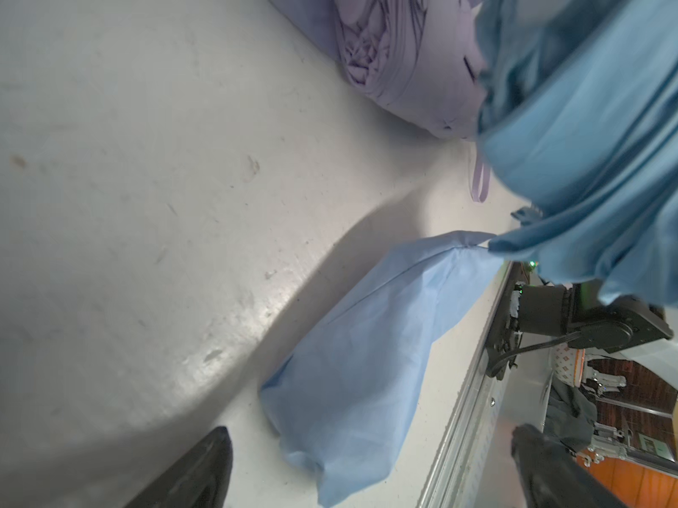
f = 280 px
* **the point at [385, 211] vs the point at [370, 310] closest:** point at [370, 310]
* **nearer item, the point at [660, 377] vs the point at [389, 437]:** point at [389, 437]
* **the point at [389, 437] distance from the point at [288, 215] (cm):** 8.7
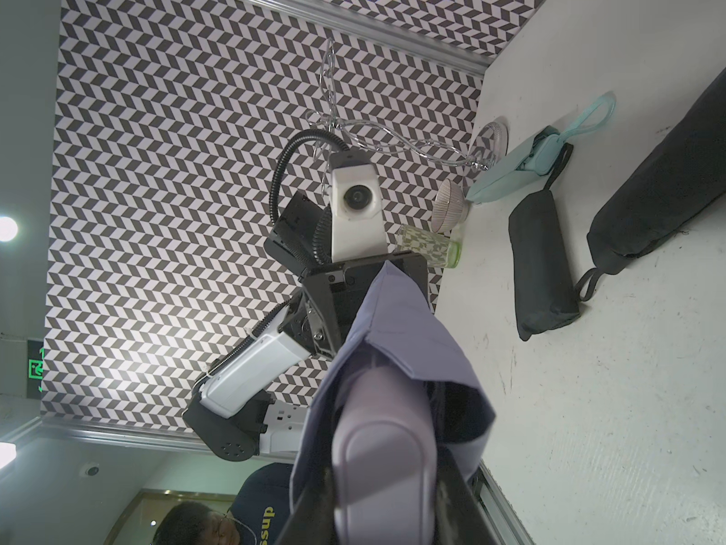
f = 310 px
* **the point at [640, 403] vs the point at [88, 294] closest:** point at [640, 403]
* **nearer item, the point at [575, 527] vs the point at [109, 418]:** point at [575, 527]
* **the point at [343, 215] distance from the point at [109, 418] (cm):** 91.6
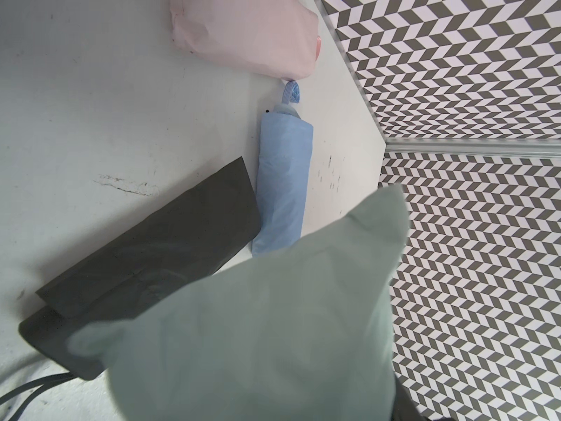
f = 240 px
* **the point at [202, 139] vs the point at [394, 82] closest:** point at [202, 139]
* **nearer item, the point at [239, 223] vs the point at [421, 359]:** point at [239, 223]
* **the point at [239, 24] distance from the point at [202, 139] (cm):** 9.7
